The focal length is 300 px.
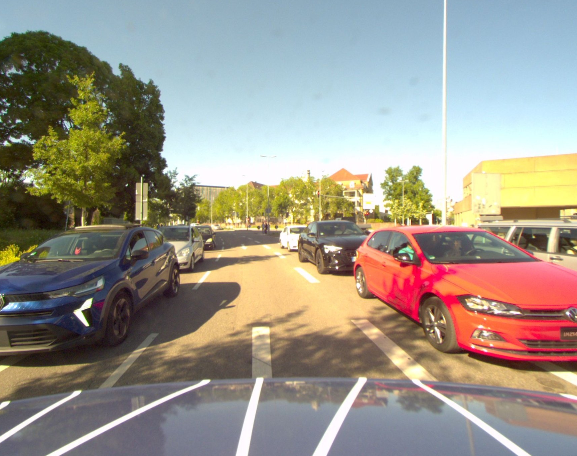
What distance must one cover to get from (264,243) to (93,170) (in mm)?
17317

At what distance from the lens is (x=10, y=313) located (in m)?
2.88

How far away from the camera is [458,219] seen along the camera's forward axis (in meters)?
49.3

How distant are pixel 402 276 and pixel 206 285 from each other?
18.5 feet

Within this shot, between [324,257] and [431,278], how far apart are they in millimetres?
5119

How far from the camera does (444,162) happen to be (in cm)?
1468

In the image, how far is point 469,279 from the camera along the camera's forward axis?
3846 mm

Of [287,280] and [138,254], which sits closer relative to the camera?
[138,254]

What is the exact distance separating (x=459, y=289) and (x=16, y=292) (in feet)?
16.2

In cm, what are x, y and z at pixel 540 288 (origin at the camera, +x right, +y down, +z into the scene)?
(271, 67, 363)

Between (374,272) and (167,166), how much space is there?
30861 mm

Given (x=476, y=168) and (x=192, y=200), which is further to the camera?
(x=476, y=168)

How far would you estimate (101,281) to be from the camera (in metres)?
3.63

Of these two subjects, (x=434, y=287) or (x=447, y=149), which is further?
(x=447, y=149)

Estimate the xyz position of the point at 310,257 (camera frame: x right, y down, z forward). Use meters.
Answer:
(0.66, 1.01, 10.30)

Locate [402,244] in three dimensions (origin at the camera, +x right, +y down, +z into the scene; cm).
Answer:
(168, 25, 480)

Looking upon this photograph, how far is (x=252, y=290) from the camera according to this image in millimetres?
7686

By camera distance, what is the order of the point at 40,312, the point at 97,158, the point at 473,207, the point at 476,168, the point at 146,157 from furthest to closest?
the point at 476,168, the point at 146,157, the point at 473,207, the point at 97,158, the point at 40,312

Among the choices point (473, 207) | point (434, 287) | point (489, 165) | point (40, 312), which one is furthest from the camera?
point (489, 165)

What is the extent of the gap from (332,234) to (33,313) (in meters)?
10.1

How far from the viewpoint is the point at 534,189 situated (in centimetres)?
3101

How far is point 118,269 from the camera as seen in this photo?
13.4ft

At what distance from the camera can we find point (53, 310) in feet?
10.1
